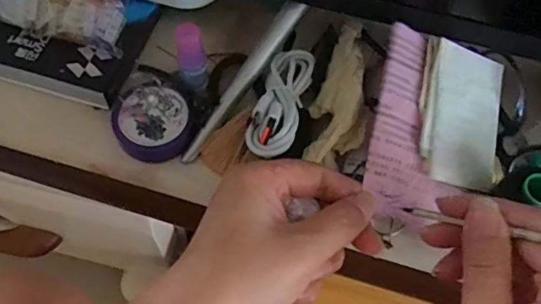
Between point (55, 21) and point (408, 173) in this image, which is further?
point (55, 21)

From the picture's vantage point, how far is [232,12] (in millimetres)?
396

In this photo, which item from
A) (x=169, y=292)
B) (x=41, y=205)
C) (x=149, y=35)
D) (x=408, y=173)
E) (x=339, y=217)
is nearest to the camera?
(x=169, y=292)

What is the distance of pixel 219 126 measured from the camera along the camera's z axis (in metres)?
0.338

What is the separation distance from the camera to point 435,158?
0.297 metres

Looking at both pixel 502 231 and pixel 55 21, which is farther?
pixel 55 21

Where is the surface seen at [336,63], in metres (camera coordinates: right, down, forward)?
(0.042, -0.057, 0.333)

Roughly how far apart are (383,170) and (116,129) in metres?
0.171

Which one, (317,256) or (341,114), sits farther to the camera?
(341,114)

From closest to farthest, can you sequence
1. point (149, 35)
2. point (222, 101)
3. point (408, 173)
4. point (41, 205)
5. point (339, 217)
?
1. point (339, 217)
2. point (408, 173)
3. point (222, 101)
4. point (149, 35)
5. point (41, 205)

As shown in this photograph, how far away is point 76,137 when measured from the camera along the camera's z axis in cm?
34.6

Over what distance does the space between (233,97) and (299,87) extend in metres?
0.043

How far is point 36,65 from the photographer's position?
13.61 inches

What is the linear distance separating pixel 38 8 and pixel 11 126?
8.0 centimetres

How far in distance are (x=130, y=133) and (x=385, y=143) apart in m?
0.159

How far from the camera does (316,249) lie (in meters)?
0.239

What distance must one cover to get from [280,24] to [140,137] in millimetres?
115

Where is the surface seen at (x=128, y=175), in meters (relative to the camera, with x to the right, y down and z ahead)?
(-0.094, 0.015, 0.345)

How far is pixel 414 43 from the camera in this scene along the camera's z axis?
304mm

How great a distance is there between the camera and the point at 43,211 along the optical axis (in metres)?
0.518

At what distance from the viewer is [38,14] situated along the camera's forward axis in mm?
344

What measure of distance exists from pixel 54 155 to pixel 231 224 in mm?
172

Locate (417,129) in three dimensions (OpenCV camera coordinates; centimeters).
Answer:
(8.5, -1.3, 29.8)
